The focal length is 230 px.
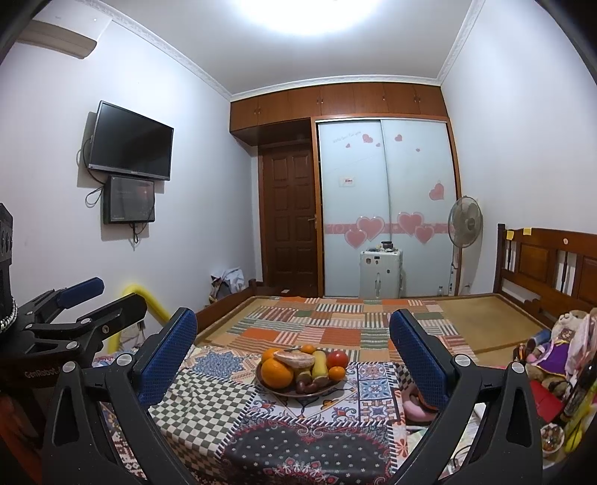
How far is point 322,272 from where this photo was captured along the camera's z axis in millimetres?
2387

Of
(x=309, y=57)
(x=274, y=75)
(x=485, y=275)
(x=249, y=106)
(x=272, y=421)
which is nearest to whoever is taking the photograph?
(x=272, y=421)

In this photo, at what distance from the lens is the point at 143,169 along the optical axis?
124.4 centimetres

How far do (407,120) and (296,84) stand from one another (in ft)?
4.301

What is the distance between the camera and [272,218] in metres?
3.148

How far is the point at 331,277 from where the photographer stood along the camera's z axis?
2388 millimetres

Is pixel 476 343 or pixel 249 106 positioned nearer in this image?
pixel 476 343

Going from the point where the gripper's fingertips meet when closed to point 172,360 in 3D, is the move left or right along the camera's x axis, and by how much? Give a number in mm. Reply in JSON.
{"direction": "left", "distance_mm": 55}

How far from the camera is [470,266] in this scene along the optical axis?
5.377 feet

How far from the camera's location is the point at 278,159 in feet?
9.986

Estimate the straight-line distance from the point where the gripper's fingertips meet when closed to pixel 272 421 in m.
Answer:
0.329

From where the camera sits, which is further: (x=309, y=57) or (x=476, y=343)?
(x=309, y=57)

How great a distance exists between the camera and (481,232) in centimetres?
150.6

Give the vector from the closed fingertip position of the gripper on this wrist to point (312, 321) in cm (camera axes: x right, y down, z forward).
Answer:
(11.2, 36.4, 107.1)

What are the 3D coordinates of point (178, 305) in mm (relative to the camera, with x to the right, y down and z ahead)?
(-939, 479, 1710)

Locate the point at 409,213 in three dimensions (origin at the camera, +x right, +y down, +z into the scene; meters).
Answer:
(1.178, -0.337, 2.085)

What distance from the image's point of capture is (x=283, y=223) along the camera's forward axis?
3.110 meters

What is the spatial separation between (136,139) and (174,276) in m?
1.092

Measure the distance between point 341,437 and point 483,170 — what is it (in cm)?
210.5

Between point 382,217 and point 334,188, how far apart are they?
0.575 metres

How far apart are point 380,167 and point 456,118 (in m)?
1.060

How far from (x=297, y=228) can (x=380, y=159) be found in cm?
141.3

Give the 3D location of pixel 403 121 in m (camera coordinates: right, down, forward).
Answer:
(1.182, -1.339, 1.978)

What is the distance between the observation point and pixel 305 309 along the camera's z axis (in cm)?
139.0

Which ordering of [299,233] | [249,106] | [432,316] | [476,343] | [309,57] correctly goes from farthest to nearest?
[299,233]
[249,106]
[309,57]
[432,316]
[476,343]

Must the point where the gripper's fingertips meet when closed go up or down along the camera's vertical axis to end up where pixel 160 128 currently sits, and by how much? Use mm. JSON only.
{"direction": "up", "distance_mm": 912}

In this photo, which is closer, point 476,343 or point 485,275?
point 476,343
